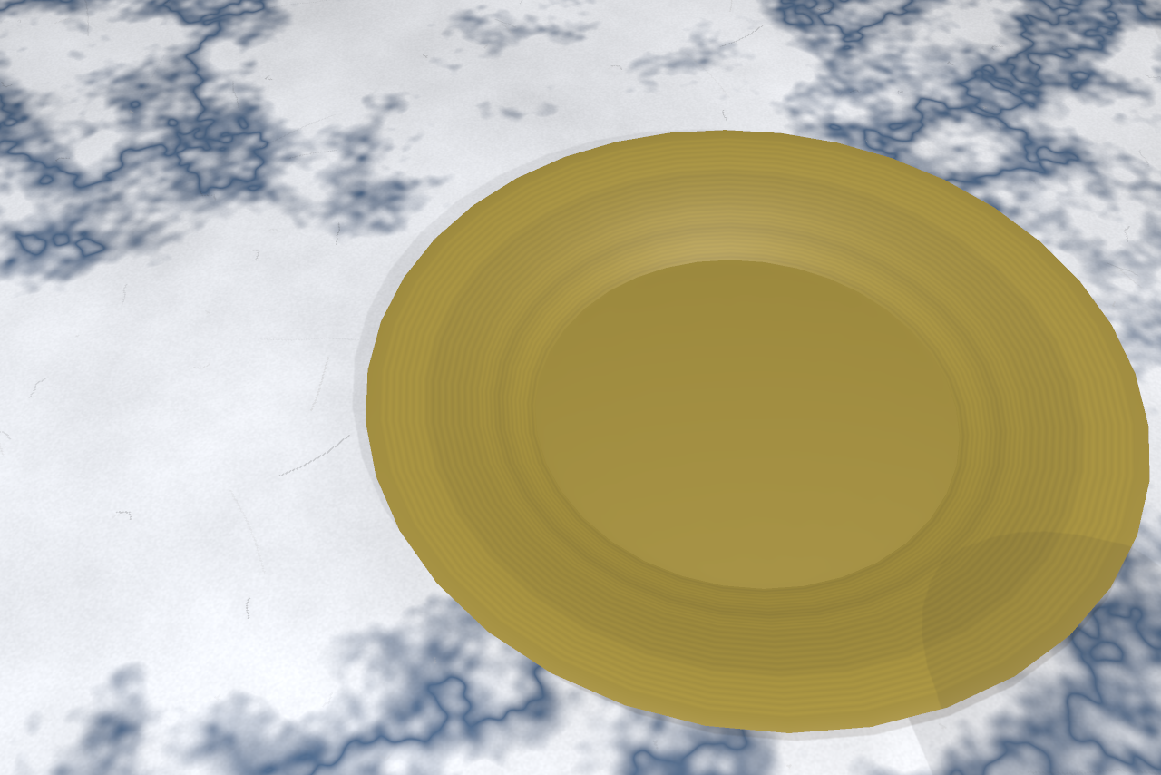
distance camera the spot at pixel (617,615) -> Approximately 9.9 inches.
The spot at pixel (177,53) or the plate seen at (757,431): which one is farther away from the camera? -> The more distant is the spot at pixel (177,53).
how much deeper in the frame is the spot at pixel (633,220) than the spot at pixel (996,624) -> About 3.3 inches further away.
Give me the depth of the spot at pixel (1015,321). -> Close to 12.0 inches.
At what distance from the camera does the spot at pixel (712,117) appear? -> That's 14.8 inches.
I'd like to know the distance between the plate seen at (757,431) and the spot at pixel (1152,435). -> I get 3.7 inches.
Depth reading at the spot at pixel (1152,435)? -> I'd estimate 11.7 inches.
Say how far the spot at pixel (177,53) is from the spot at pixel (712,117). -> They're about 6.7 inches apart.
